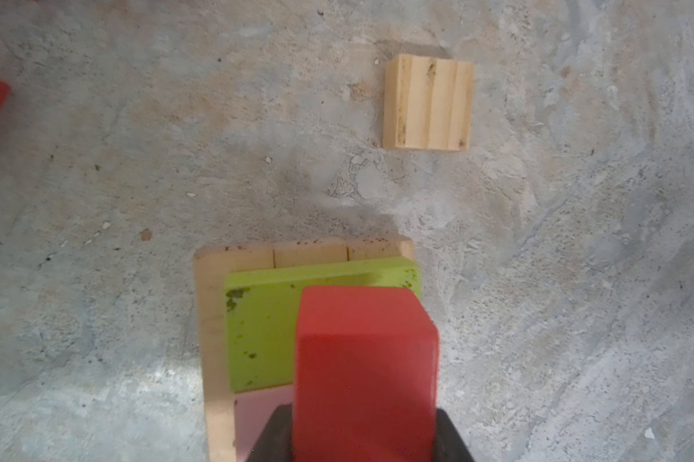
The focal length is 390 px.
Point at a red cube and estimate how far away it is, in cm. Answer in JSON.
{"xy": [365, 332], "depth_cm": 7.8}
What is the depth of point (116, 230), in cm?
12.7
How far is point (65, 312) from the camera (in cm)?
12.5
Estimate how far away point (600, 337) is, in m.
0.184
